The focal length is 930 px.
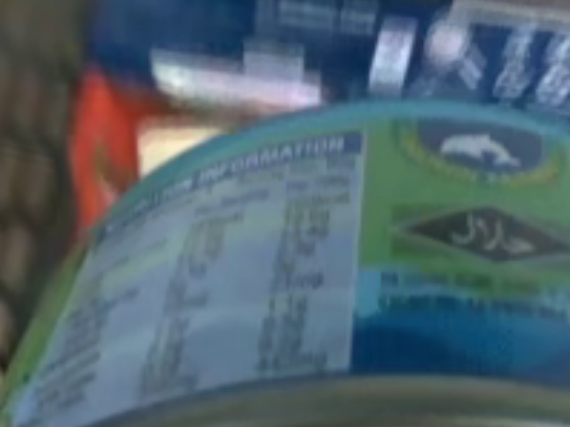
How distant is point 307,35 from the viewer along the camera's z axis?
0.38 metres

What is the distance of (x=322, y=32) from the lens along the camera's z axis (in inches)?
14.77

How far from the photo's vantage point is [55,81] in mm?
431

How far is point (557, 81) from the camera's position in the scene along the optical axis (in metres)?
0.35

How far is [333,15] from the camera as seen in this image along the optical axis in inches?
14.74

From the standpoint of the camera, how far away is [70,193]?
456 mm
